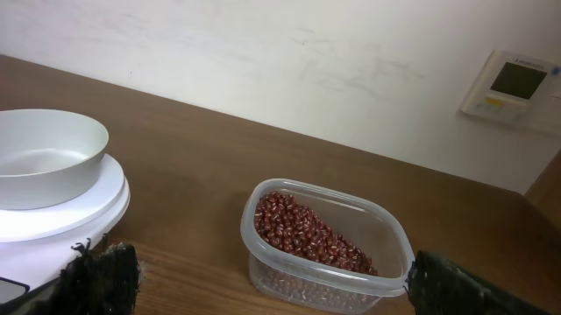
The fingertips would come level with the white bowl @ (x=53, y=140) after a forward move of 213 mm.
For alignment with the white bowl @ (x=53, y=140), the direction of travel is left.
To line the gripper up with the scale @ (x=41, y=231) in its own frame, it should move 198 mm left and 83 mm down.
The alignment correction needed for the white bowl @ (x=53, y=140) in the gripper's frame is 246 mm left and 40 mm down.
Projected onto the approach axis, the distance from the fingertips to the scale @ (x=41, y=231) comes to 114 mm.
